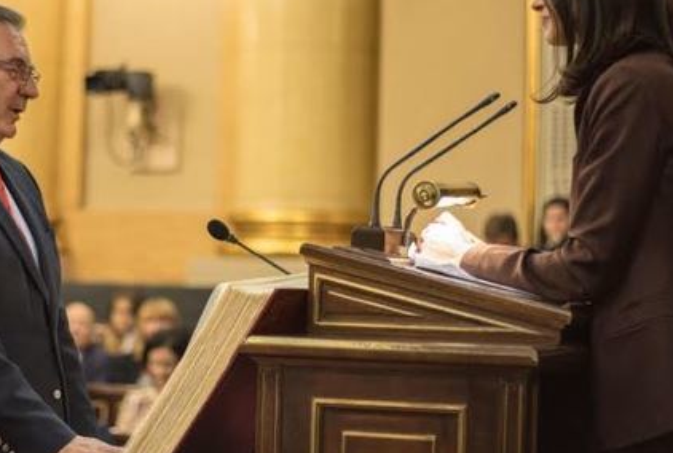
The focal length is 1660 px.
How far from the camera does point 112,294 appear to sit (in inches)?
378

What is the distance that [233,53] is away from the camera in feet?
32.8

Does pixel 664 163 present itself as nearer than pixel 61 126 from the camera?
Yes

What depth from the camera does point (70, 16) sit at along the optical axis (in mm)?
10314

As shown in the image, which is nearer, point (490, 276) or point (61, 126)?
point (490, 276)

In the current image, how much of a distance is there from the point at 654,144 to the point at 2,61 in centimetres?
105

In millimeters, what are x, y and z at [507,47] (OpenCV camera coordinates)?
(886, -927, 8631)

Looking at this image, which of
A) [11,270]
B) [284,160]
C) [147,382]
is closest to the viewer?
[11,270]

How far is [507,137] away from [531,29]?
1.86 ft

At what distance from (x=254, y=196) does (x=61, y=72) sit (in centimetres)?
189

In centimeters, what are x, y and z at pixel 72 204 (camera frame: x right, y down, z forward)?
(-166, -14, 1036)

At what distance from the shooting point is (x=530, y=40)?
8.57 m

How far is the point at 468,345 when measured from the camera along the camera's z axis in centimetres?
189

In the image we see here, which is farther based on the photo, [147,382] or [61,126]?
[61,126]

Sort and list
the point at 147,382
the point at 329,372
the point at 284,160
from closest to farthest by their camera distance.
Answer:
the point at 329,372, the point at 147,382, the point at 284,160

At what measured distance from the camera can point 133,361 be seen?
780cm

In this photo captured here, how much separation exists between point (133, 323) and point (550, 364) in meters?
7.25

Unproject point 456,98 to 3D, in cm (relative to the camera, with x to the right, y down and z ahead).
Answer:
(63, -67, 873)

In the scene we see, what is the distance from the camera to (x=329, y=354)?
74.7 inches

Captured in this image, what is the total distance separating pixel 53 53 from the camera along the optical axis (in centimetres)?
1031

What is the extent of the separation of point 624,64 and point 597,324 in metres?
0.32

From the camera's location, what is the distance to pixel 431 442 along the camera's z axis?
73.7 inches

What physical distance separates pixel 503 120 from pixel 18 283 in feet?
20.9
